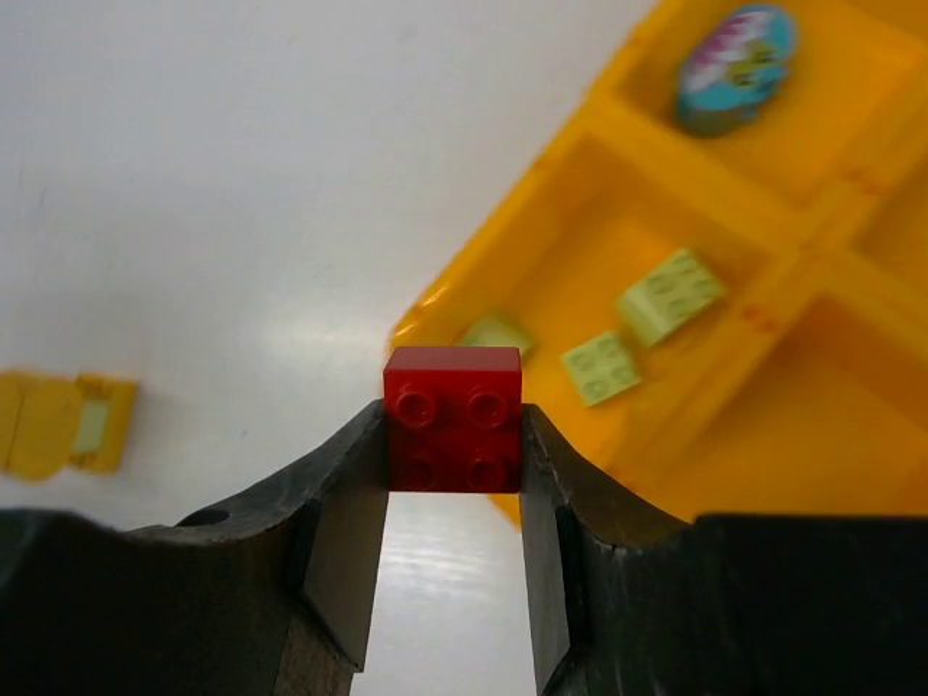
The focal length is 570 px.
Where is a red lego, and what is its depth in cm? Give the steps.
Pixel: (453, 399)
Opposite edges: (453, 347), (453, 490)
Apparent size = 490 - 347 = 143 px
Actual size ~ 3.5 cm
Depth = focal length * actual size / apparent size = 570 * 3.5 / 143 = 14.0 cm
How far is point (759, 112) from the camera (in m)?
0.307
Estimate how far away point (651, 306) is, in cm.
29.1
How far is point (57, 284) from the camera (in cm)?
40.6
